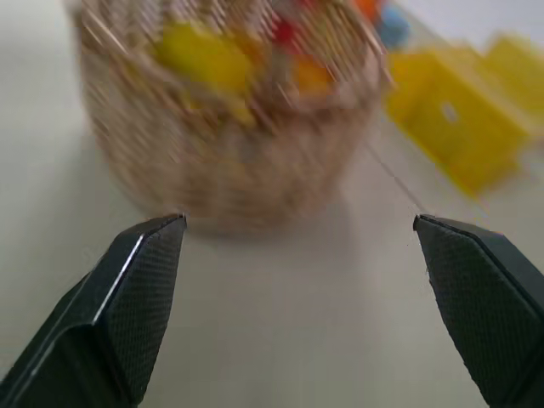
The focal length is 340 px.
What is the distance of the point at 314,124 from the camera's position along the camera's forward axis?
0.156 meters

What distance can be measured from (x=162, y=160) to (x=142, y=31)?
0.133 meters

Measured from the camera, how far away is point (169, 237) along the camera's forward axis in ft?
0.291

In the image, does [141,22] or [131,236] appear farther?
[141,22]

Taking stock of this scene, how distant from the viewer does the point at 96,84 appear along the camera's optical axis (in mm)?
159

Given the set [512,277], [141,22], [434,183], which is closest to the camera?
[512,277]

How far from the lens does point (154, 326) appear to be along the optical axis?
7.7 cm

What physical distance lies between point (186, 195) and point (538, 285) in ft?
0.514

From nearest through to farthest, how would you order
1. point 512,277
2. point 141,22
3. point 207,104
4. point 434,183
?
point 512,277 < point 207,104 < point 141,22 < point 434,183

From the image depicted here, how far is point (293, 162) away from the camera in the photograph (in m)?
0.171

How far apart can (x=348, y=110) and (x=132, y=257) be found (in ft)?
0.434

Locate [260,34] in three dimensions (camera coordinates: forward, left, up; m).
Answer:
(0.293, 0.006, 0.148)

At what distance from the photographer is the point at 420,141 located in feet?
1.186

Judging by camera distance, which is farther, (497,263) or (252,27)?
(252,27)

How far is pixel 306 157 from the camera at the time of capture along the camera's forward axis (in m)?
0.174

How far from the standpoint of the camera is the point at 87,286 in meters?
0.062

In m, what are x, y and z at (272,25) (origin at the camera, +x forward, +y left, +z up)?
(0.286, -0.004, 0.152)

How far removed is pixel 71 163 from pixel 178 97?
0.410 feet

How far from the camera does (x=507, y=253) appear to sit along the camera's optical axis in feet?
0.222

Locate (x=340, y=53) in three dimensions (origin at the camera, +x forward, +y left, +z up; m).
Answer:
(0.259, -0.057, 0.116)

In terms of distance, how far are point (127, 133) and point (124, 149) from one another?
0.014 m

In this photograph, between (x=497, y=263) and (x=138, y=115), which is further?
(x=138, y=115)

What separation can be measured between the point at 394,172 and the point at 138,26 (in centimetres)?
25.2
